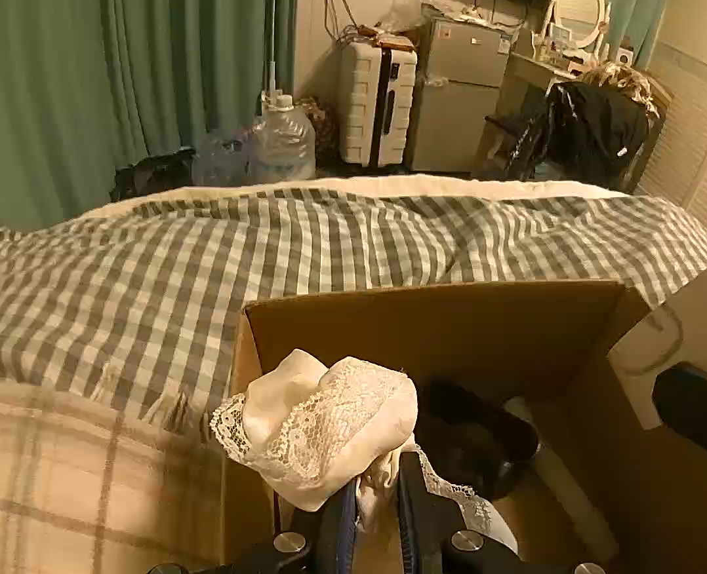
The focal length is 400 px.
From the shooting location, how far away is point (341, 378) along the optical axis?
100mm

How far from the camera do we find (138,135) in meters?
1.796

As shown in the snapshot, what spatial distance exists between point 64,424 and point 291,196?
0.324 meters

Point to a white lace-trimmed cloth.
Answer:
(323, 432)

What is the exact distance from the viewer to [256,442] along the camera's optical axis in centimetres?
8.6

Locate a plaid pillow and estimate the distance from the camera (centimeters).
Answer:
[48,504], 12.8 centimeters

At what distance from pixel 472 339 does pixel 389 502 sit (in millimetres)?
123

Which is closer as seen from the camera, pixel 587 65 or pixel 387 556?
pixel 387 556

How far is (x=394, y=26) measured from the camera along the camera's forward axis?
1.645 m

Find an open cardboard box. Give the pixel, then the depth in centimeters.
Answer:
(453,321), 19.6 centimeters

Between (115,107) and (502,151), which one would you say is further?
(115,107)

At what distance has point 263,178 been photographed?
5.018ft

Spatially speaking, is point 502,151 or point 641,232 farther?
point 502,151

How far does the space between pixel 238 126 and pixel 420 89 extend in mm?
920

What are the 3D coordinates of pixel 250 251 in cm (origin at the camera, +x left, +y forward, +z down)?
(7.8, 30.0, -2.9)

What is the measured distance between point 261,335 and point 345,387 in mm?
97

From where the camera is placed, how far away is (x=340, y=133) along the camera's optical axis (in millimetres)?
1805

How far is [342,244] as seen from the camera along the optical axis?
13.35 inches

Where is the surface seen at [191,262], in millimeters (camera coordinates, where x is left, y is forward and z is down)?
(117, 276, -21)

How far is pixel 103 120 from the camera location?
5.030 ft
